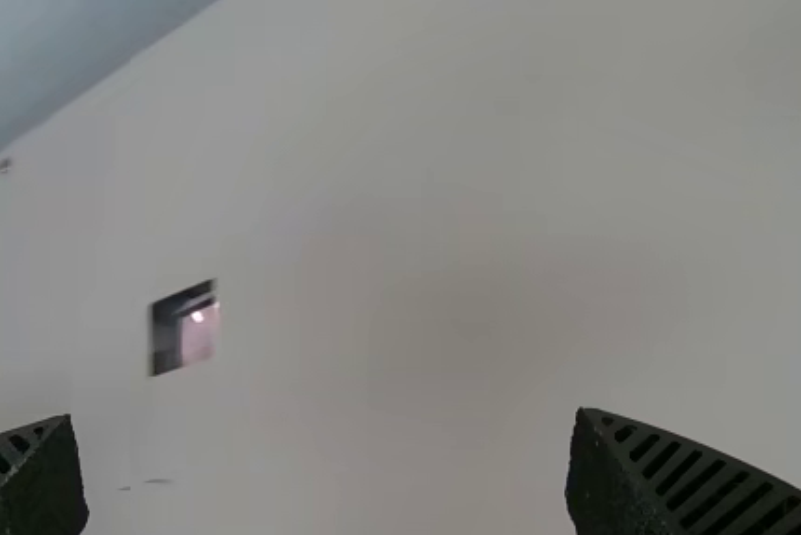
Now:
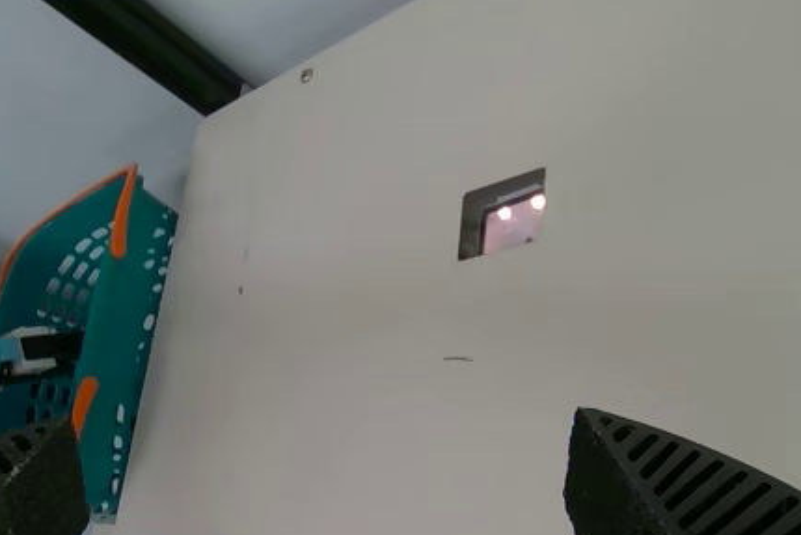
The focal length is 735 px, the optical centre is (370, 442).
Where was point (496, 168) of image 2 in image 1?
[174, 282]
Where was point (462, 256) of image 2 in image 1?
[155, 370]
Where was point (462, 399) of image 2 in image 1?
[166, 524]
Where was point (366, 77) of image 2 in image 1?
[57, 171]
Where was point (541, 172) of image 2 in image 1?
[210, 283]
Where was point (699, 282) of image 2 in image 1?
[344, 404]
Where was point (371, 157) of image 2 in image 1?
[69, 261]
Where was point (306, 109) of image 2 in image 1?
[8, 204]
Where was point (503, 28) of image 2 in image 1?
[169, 126]
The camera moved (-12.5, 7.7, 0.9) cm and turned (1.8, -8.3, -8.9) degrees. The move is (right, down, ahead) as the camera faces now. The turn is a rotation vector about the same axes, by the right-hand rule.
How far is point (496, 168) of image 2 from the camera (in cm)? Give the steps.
Match in image 1: (174, 282)
Lens distortion: small
Without the rotation = (174, 282) rotated by (-1.8, 8.3, 8.9) degrees = (309, 290)
Disparity in x = 309 − 496 = -187 px
Pixels from centre = 309 − 370 = -61 px
Depth = (focal length × move right − pixels from centre × move ahead) / disparity = (735 × (-12.5) − (-61) × 0.9) / (-187) = (-9187.5 − (-54.9)) / (-187) = -9132.6 / (-187) = 48.8 cm
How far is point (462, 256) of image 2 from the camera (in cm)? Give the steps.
Match in image 1: (155, 370)
Lens distortion: small
Without the rotation = (155, 370) rotated by (-1.8, 8.3, 8.9) degrees = (278, 372)
Disparity in x = 278 − 462 = -184 px
Pixels from centre = 278 − 370 = -92 px
Depth = (focal length × move right − pixels from centre × move ahead) / disparity = (735 × (-12.5) − (-92) × 0.9) / (-184) = (-9187.5 − (-82.8)) / (-184) = -9104.7 / (-184) = 49.5 cm
